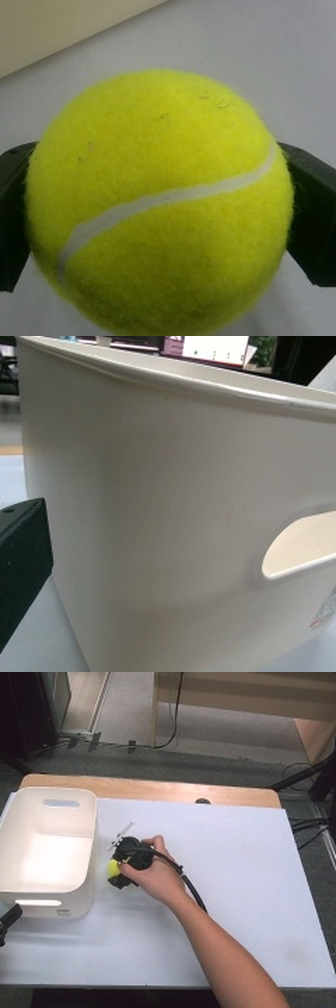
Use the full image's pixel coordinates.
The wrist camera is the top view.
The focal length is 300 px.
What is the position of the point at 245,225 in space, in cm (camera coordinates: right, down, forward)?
(1.6, 1.2, 6.5)

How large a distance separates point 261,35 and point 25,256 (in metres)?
0.12

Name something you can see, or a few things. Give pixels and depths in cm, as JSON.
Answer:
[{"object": "yellow tennis ball", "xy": [158, 203], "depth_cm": 6.0}]

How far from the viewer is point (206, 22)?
129 mm

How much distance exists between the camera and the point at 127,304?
0.06 m

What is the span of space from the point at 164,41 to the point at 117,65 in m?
0.02

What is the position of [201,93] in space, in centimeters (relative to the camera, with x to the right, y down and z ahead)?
(0.7, -1.7, 7.2)

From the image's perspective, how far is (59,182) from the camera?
0.213ft

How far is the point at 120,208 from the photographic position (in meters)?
0.06

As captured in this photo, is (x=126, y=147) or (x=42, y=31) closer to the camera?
(x=126, y=147)

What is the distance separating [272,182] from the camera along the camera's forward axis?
72mm

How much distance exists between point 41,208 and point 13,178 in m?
0.01

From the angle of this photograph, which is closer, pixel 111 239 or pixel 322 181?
pixel 111 239

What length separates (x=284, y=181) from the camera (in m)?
0.08

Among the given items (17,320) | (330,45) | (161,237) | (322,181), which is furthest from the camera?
(330,45)

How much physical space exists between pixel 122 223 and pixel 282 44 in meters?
0.11

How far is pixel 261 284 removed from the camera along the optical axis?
71mm

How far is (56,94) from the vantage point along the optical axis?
0.12m
